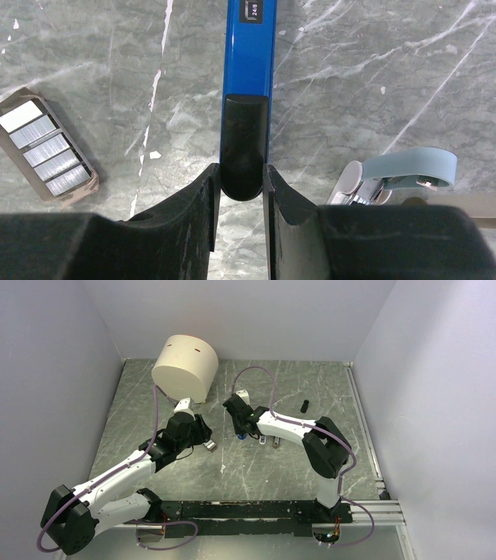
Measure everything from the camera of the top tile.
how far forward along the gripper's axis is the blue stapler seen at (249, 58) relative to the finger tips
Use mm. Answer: 40 mm
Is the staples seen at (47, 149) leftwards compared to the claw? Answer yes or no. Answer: yes
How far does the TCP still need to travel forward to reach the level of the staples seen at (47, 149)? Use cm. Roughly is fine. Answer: 3 cm
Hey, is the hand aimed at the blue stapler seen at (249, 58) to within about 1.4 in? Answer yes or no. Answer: no
